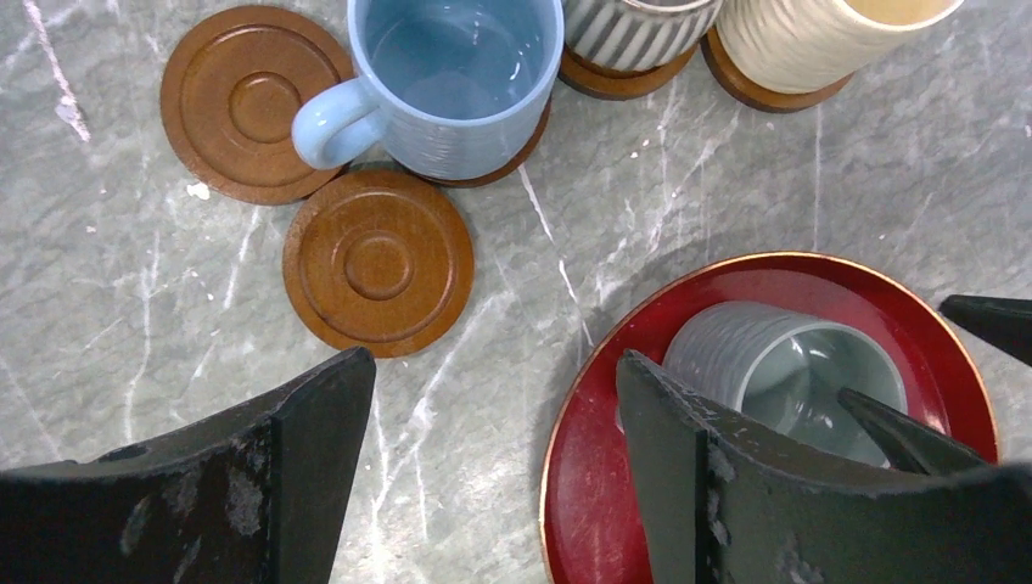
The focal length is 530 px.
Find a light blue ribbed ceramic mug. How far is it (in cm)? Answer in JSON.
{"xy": [456, 57], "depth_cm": 30.4}
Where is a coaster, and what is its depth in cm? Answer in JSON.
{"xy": [377, 252], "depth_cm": 30.7}
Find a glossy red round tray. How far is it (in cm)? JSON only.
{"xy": [814, 285], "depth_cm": 34.0}
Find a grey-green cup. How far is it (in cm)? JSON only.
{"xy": [797, 365], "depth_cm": 33.3}
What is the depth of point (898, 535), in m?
0.045
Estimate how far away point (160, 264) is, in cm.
30.1
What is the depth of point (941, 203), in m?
0.353
